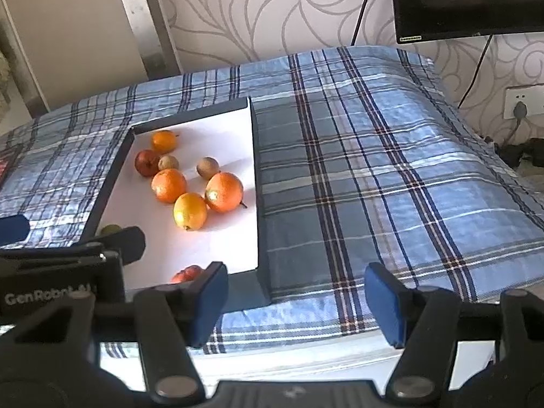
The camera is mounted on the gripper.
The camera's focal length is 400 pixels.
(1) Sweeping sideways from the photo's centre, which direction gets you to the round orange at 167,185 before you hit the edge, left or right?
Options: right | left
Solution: left
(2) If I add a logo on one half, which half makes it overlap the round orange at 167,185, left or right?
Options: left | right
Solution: left
